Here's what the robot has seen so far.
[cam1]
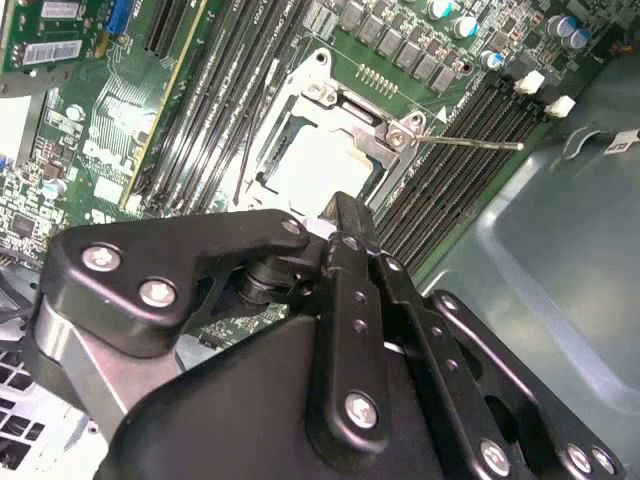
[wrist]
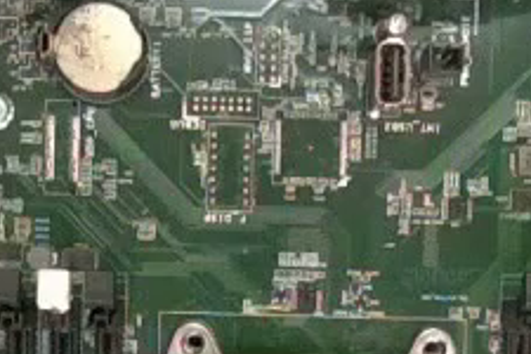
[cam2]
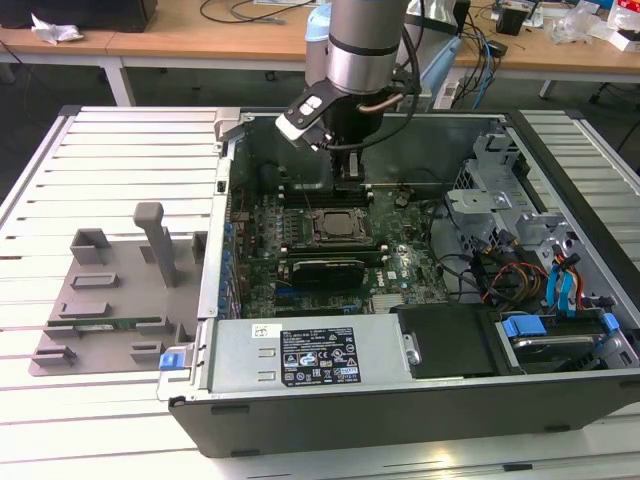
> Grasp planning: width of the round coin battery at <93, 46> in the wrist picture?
Somewhere near 0.021 m.
